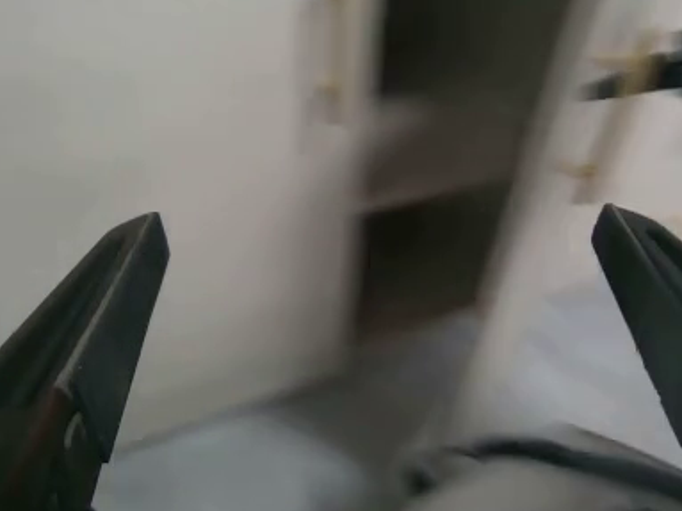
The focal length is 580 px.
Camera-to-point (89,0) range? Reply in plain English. It's 15.0 in away.
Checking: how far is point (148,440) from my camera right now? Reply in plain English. 31.0 in from the camera.
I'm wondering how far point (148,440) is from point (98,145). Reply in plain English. The distance is about 18.7 in.
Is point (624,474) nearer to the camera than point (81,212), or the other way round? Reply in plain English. Point (81,212).
